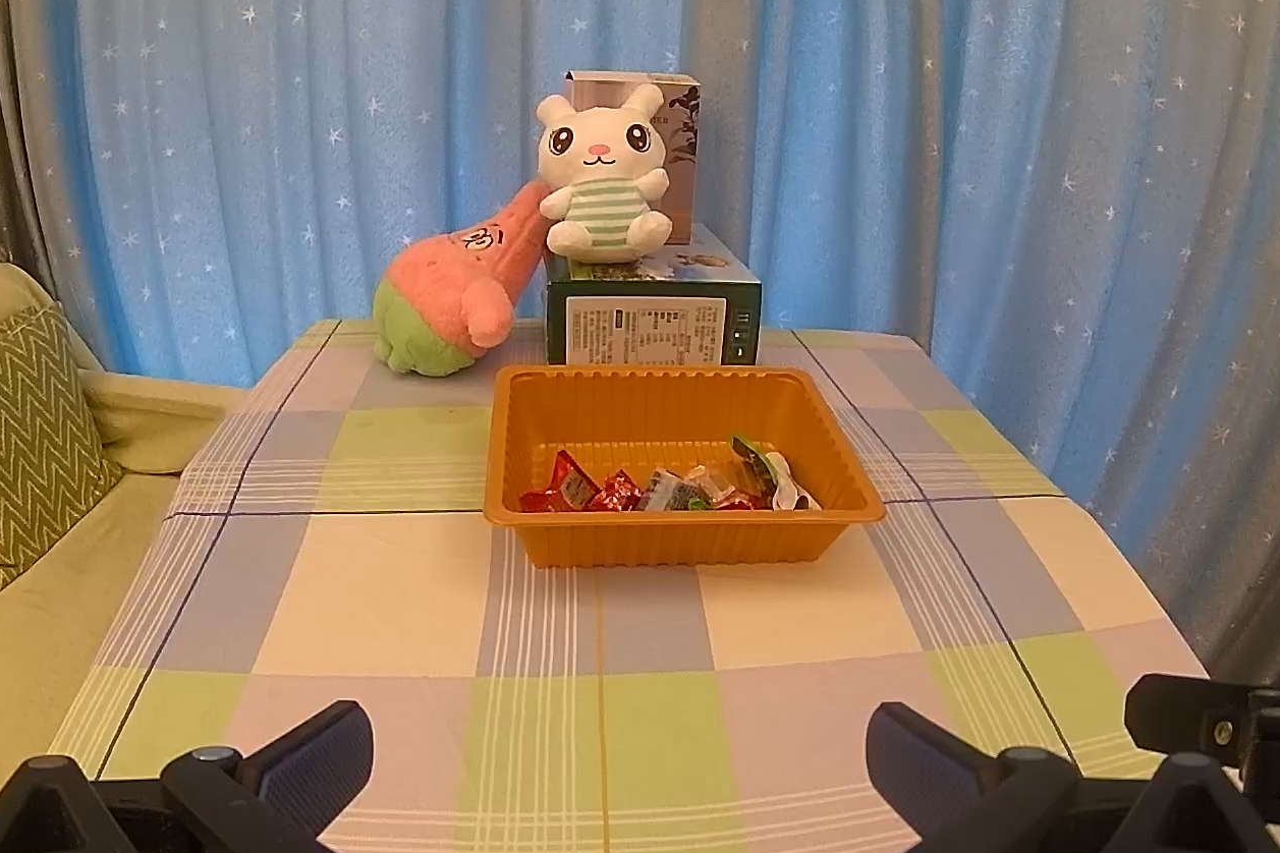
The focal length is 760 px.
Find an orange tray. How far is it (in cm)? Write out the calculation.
Pixel: (682, 543)
Opposite edges: (486, 466), (861, 466)
Apparent size = 861 - 486 = 375 px
True size: about 27.6 cm
Depth = focal length * true size / apparent size = 760 * 27.6 / 375 = 55.9 cm
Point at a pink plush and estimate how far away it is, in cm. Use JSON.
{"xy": [463, 293], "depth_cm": 72.8}
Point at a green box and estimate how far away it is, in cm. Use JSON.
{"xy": [654, 321], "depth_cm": 70.1}
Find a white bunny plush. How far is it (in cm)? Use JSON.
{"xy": [603, 176], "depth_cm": 66.2}
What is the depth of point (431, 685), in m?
0.444
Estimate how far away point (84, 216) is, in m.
1.110
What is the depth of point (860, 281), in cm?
99.4
